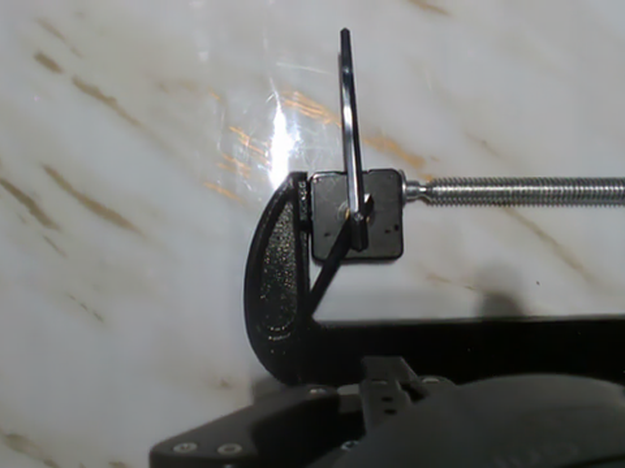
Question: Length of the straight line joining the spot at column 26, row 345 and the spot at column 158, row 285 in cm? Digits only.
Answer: 9.3

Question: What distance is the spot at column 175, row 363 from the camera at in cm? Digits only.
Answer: 37.7

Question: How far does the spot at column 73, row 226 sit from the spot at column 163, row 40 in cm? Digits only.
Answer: 13.3

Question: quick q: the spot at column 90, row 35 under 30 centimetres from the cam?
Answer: nope

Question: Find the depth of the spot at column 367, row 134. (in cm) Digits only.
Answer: 38.0

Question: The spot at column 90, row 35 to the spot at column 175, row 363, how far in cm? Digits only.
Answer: 21.8

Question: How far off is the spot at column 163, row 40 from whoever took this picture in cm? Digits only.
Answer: 37.5

